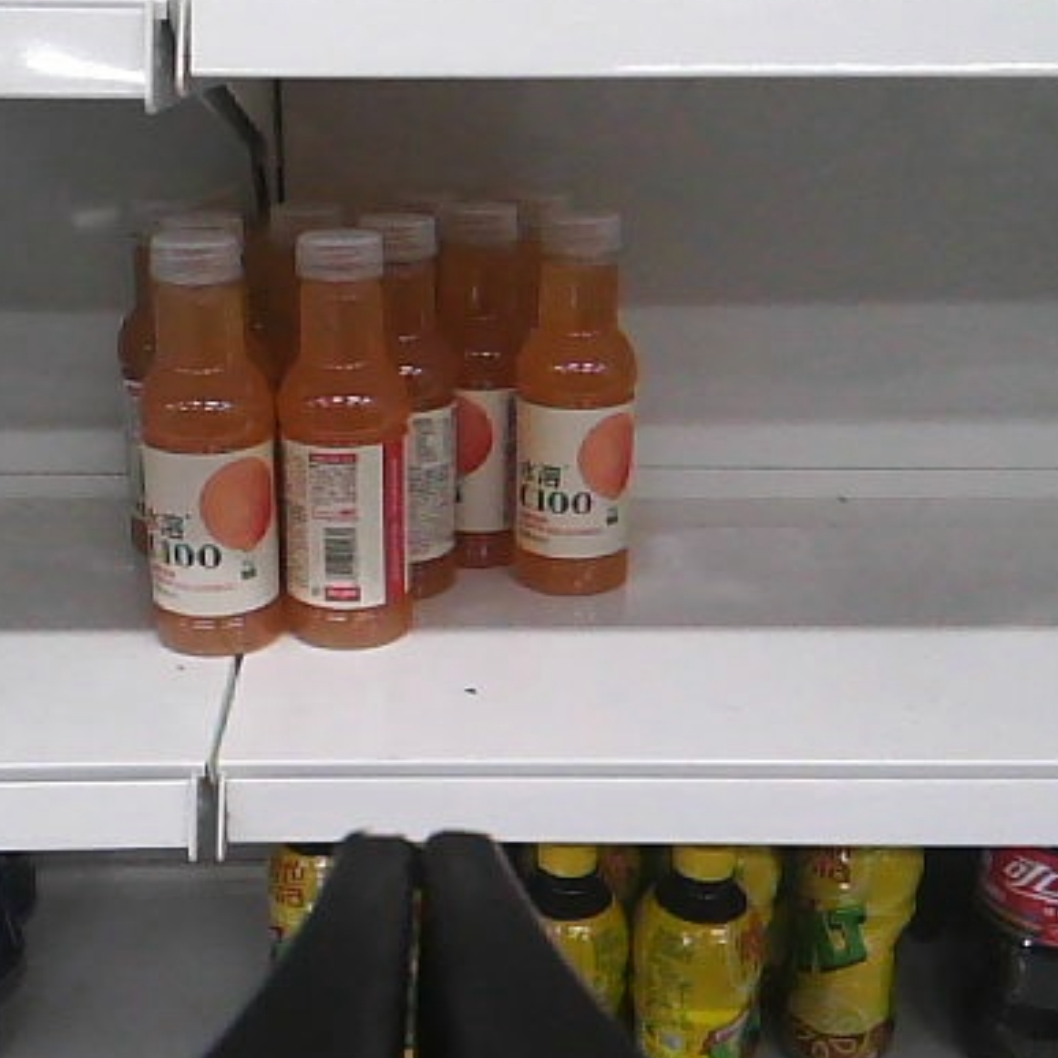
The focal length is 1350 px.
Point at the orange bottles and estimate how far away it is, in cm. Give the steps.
Pixel: (345, 446)
Edges: (340, 228), (346, 649)
Size in the image = √((346 − 340)² + (649 − 228)²) = 421 px
Actual size ≈ 20.0 cm
Depth = focal length × actual size / size in the image = 1350 × 20.0 / 421 = 64.1 cm
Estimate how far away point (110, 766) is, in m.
0.568
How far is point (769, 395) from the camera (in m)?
0.855
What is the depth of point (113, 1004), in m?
0.871
